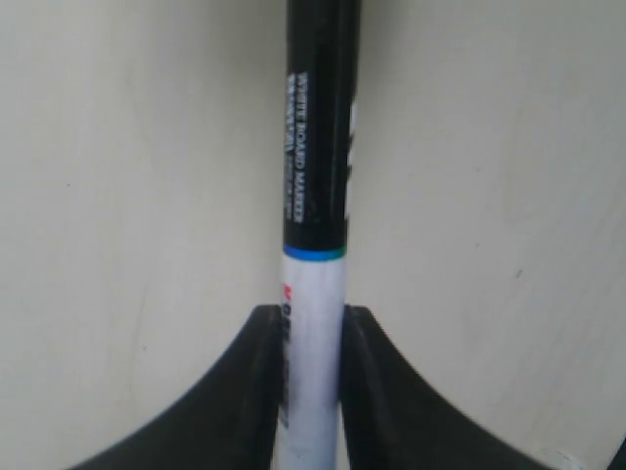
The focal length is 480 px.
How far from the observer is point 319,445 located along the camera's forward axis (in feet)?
0.344

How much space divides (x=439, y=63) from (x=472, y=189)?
41 mm

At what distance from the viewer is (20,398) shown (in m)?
0.183

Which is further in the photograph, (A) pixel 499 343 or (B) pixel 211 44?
(A) pixel 499 343

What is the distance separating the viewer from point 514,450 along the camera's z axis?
0.064 metres

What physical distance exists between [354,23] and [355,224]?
3.13 inches

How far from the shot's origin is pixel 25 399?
18.4cm

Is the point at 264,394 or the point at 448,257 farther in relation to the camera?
the point at 448,257

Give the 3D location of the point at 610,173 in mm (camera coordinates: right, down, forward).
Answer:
(92, -12, 150)

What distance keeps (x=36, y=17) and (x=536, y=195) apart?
15.3 cm

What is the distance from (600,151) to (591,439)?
0.125 m

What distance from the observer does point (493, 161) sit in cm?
14.8

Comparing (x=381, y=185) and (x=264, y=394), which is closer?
(x=264, y=394)

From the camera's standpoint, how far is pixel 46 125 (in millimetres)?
141

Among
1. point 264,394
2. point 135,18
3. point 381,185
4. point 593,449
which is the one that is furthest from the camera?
point 593,449

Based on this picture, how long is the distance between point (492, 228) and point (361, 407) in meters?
0.092

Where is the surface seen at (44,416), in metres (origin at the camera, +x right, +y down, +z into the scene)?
(-0.103, 0.078, 0.188)

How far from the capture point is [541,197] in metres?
0.153

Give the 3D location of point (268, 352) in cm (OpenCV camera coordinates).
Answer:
(-0.8, 2.6, 9.1)

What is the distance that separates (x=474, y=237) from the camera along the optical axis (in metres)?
0.159

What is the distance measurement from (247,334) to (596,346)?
0.472 ft

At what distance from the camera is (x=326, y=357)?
0.101 metres

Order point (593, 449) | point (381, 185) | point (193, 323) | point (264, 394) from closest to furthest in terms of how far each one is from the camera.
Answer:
point (264, 394) < point (381, 185) < point (193, 323) < point (593, 449)
